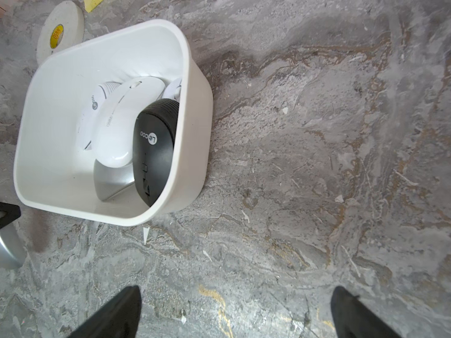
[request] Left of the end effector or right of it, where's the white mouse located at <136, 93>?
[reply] The answer is left.
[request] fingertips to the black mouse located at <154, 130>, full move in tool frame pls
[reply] You'd move 0.068 m to the left, 0.046 m up and 0.106 m forward.
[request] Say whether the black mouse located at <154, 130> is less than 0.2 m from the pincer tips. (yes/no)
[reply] yes
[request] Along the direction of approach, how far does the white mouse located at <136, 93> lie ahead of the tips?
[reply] Approximately 0.168 m.
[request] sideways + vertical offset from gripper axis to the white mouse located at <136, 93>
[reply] In gripper coordinates, pointing the fingers straight at the white mouse located at <136, 93> calls for a shift of 0.106 m to the left and 0.068 m up.
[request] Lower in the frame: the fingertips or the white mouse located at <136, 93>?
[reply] In the frame, the fingertips appear lower than the white mouse located at <136, 93>.
